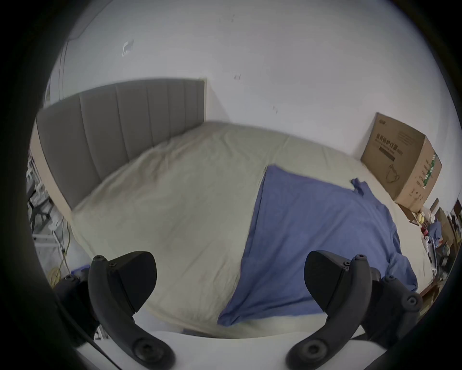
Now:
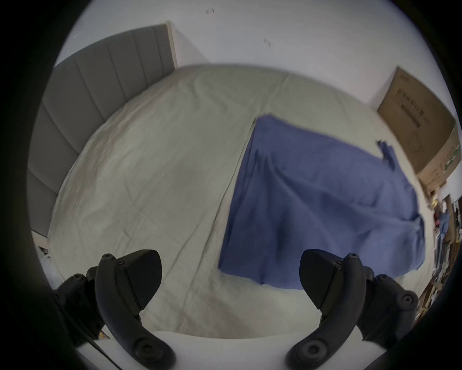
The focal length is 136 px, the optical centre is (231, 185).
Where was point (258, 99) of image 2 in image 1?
[268, 154]
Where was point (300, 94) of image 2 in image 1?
[295, 152]
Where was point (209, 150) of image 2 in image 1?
[243, 179]
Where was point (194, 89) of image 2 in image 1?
[225, 142]
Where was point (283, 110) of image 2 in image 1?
[283, 162]
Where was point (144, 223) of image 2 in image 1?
[205, 207]
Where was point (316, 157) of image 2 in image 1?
[301, 186]
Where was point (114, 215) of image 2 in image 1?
[179, 202]
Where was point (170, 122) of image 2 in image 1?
[215, 160]
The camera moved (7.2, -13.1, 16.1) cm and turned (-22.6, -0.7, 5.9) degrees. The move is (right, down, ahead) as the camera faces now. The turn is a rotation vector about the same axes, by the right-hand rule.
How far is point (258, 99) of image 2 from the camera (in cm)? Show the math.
In image 1: (268, 154)
Lens distortion: too large to triangulate
Estimated depth ~ 33.9 cm
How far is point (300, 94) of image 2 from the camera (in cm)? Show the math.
In image 1: (295, 152)
Lens distortion: too large to triangulate
Estimated depth ~ 38.2 cm
